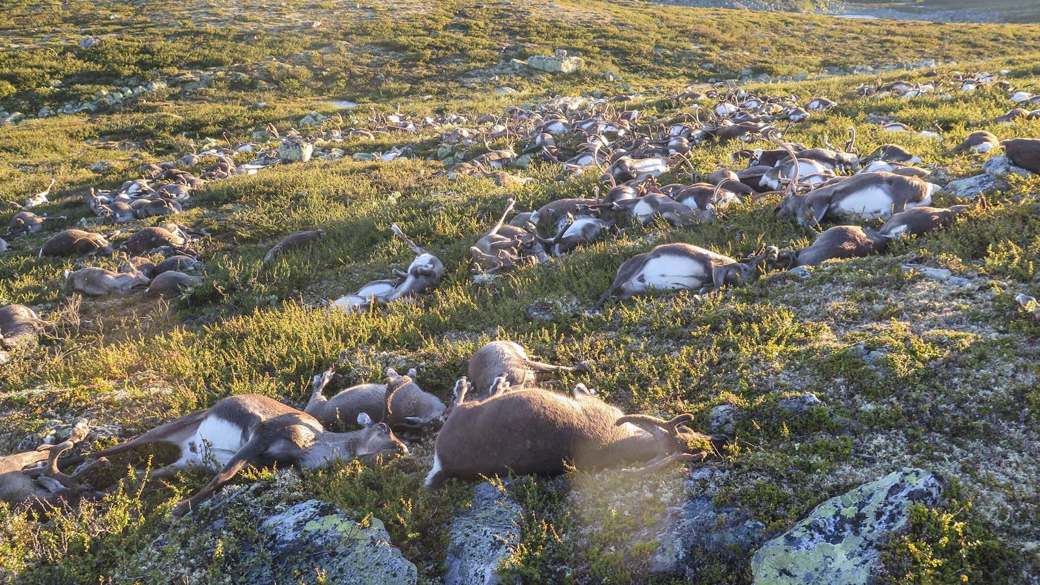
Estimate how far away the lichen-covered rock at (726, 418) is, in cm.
385.4
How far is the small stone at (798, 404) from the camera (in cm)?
376.2
